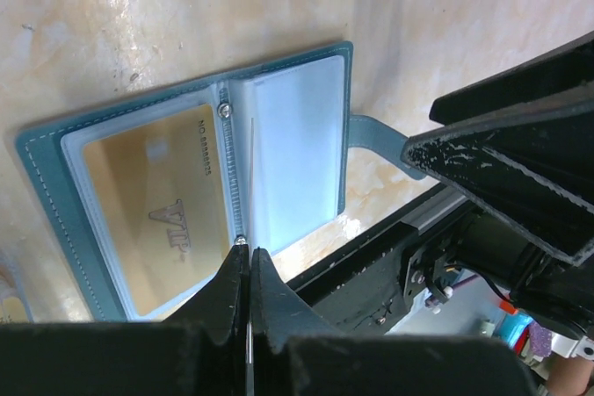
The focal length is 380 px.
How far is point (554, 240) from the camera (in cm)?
14.6
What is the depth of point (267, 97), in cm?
16.5
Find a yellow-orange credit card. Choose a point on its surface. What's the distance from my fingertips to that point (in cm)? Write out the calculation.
Where the fingertips would meet: at (248, 258), depth ~ 14.9 cm
Yellow-orange credit card: at (153, 164), depth ~ 15.4 cm
Forward = object depth - fingertip depth = 15.4 - 14.9 = 0.5 cm
Right of the fingertips ~ -3.9 cm
Down from the fingertips ~ -3.7 cm
Distance = sqrt(forward**2 + right**2 + down**2) = sqrt(0.5**2 + (-3.9)**2 + (-3.7)**2) = 5.4 cm
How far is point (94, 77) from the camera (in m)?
0.13
